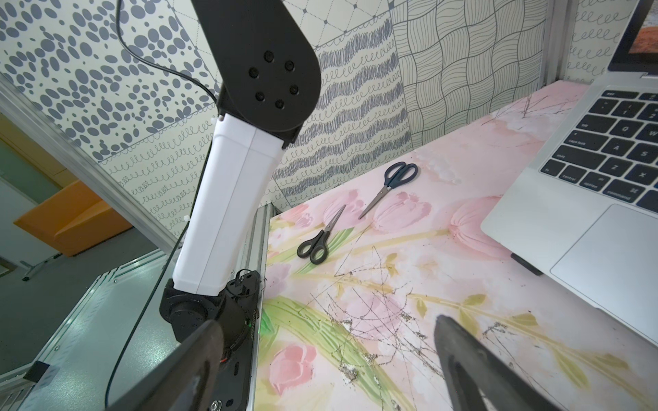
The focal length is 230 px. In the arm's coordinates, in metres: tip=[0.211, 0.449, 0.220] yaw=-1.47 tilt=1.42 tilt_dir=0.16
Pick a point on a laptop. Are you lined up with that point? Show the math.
Laptop: at (574, 217)
Where the gripper would land if it went straight down: below the image
Error right in the image ≈ 0.226 m
Error up in the image ≈ 0.145 m
Image right, in the arm's axes = (cos(yaw), sin(yaw)) = (cos(-1.47), sin(-1.47)) = (0.101, -0.995)
Image up, in the arm's axes = (-sin(yaw), cos(yaw)) = (0.995, 0.101)
Move = error right × image right + error up × image up = 0.226 × (0.101, -0.995) + 0.145 × (0.995, 0.101) = (0.167, -0.210) m
Goal = tip + move = (0.211, 0.449) + (0.167, -0.210) = (0.378, 0.239) m
Length of the move = √(0.167² + (-0.210)²) = 0.268 m
Lined up (within 0.02 m)? 0.268 ≥ 0.02, so no
